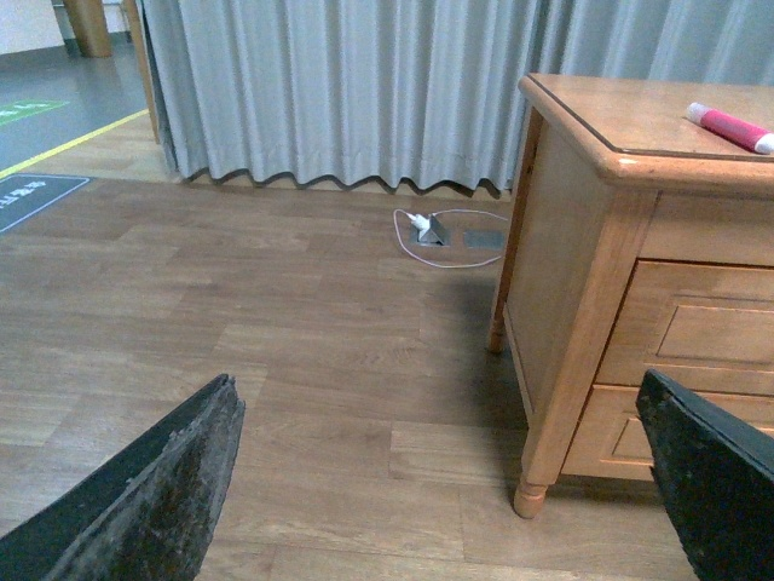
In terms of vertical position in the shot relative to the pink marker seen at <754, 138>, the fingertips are further down.
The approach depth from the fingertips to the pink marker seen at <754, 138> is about 32 cm.
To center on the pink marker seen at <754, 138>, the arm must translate right.
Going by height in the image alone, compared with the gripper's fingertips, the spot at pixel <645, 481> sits lower.
